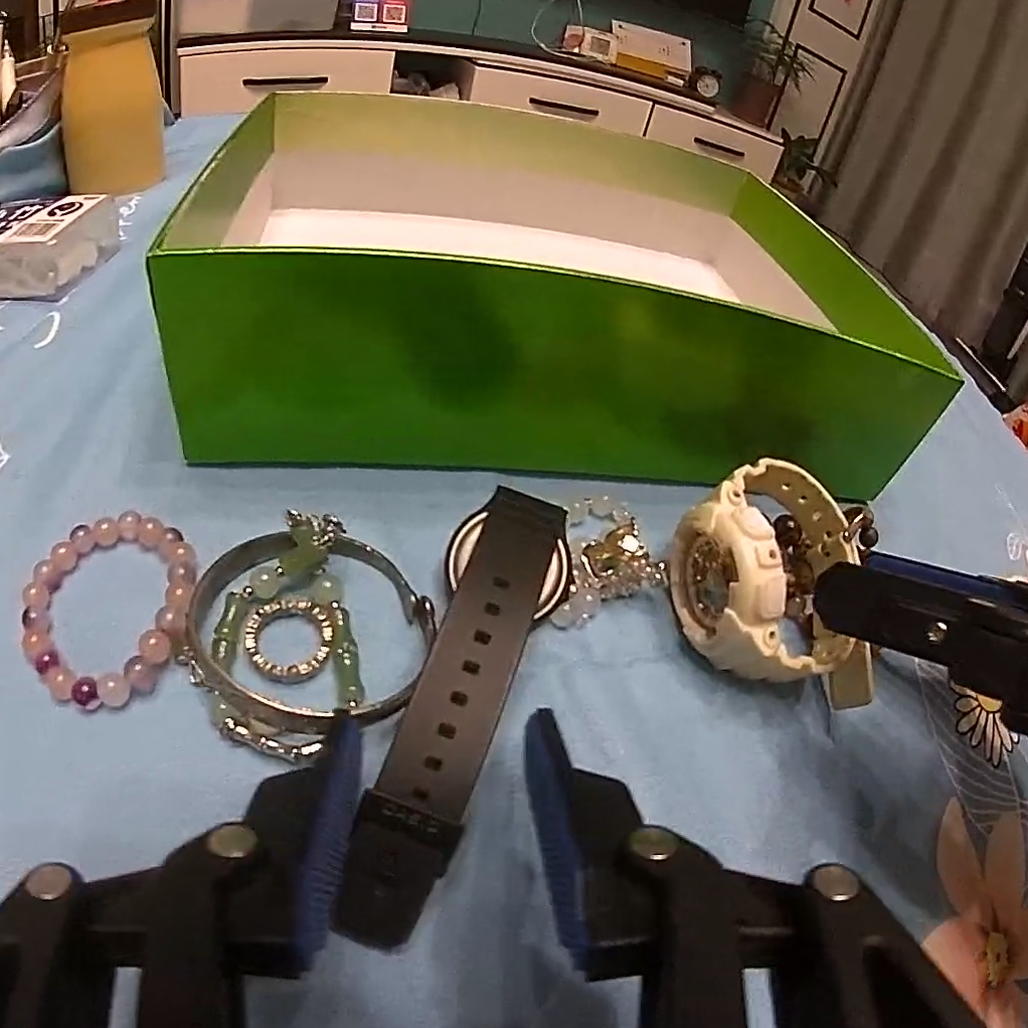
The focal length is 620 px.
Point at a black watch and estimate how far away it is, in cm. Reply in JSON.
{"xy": [473, 636], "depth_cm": 12.6}
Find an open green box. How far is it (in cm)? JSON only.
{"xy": [541, 374], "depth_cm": 16.3}
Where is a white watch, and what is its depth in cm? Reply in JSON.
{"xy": [749, 575], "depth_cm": 13.9}
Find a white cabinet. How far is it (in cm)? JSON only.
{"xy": [441, 61], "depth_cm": 138.6}
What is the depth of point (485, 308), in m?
0.143
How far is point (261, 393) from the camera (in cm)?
16.0
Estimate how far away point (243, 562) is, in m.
0.158
